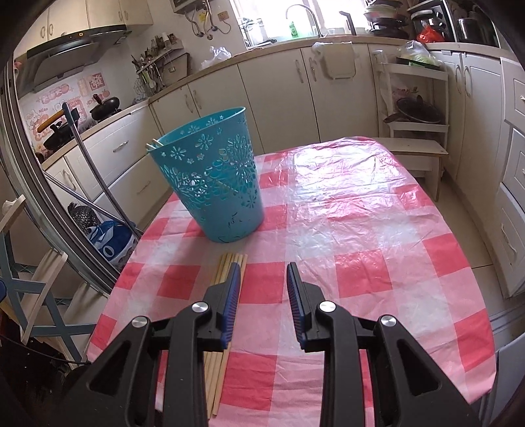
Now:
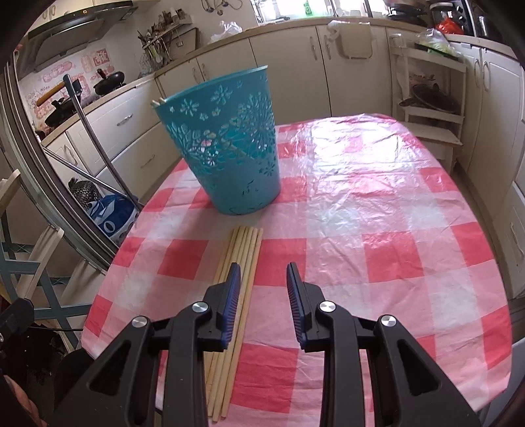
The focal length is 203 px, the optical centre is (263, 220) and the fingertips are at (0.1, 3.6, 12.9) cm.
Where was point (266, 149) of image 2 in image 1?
[247, 184]
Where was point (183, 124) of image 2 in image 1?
[174, 167]
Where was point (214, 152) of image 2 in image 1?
[202, 189]
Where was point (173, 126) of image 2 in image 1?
[165, 168]
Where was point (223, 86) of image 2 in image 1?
[205, 134]
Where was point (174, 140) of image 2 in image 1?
[167, 179]
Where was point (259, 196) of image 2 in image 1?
[243, 226]
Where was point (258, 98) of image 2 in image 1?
[237, 140]
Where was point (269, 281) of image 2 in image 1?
[252, 299]
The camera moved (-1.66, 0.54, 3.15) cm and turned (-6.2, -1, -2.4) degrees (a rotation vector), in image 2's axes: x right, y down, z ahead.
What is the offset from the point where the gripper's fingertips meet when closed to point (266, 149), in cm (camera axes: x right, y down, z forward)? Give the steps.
Match in image 1: (247, 184)
Lens distortion: small
With the camera's turn undone = (247, 184) rotated by (6.2, 1, 2.4) degrees = (252, 160)
Parallax in x = 252 - 266 = -14 px
Pixels from centre = 252 - 263 = -11 px
Depth = (focal length · move right - pixels from centre · move ahead) / parallax = (203 · (-1.66) - (-11) · 3.15) / (-14) = (-336.98 - (-34.65)) / (-14) = -302.33 / (-14) = 21.6 cm
Right of the camera ≈ 0.3 cm
Down from the camera ≈ -7.9 cm
Offset = (right, down, depth) - fingertips = (0.3, -7.9, 21.6) - (0.1, 3.6, 12.9) = (0.2, -11.5, 8.7) cm
Is that point where the fingertips would close? no
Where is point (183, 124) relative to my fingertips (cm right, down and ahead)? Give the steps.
Match in image 1: (174, 167)
Lens distortion: too large to triangulate
Depth by eye ≈ 16.0 cm
Right of the camera ≈ -7.3 cm
Down from the camera ≈ -8.8 cm
Offset = (right, down, depth) - fingertips = (-7.3, -8.8, 16.0) - (0.1, 3.6, 12.9) = (-7.4, -12.4, 3.1) cm
Is that point where the fingertips would close? no
